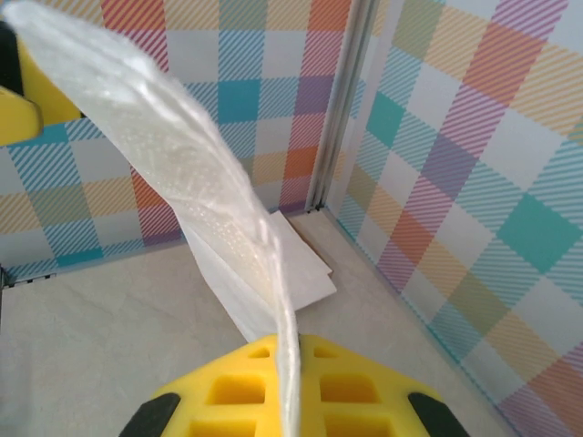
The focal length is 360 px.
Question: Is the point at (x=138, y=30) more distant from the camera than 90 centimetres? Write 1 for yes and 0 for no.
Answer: 0

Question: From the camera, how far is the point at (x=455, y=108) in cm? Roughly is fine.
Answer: Approx. 58 centimetres

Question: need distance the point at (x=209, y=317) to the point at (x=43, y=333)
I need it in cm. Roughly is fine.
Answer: Approx. 28 centimetres

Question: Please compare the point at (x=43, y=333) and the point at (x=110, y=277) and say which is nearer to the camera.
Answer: The point at (x=43, y=333)

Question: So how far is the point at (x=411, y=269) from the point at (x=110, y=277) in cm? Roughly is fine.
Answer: Approx. 61 centimetres

